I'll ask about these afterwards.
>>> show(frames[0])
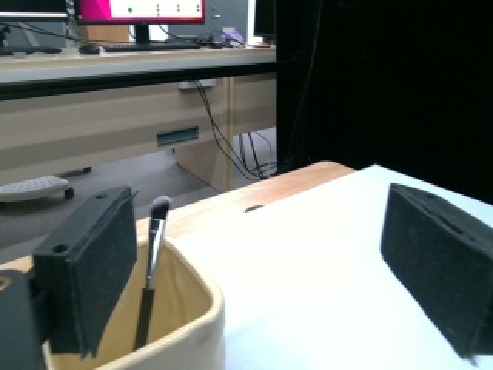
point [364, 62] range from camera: 148 cm.
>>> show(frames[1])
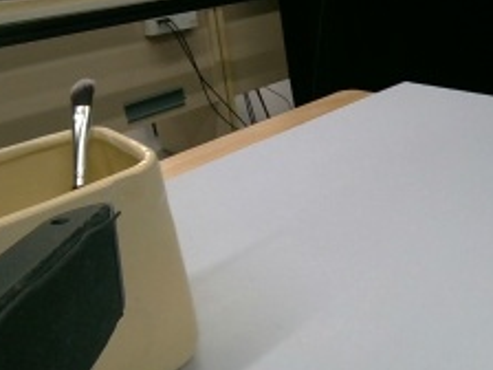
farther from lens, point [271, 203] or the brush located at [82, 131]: Point [271, 203].
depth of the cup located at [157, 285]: 21 cm.
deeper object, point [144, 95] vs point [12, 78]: Point [144, 95].
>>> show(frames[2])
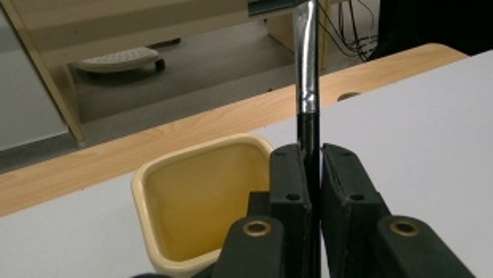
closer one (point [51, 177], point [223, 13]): Point [51, 177].
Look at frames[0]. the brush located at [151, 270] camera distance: 19 cm.
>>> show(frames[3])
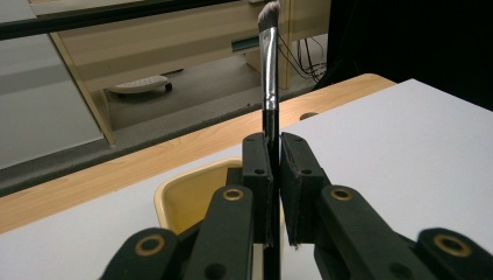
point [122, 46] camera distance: 118 cm.
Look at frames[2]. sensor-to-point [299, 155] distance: 10 cm.
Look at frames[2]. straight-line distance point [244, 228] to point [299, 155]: 4 cm.
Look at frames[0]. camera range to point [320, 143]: 161 cm.
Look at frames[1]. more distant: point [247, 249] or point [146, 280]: Point [247, 249].
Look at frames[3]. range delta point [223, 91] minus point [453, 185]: 153 cm.
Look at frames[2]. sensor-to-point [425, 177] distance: 32 cm.
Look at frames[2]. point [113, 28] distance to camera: 128 cm.
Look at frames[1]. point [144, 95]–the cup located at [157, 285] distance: 140 cm.
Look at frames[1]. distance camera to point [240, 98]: 187 cm.
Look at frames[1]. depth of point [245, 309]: 27 cm.
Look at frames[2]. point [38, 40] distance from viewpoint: 122 cm.
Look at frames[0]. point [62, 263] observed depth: 6 cm.
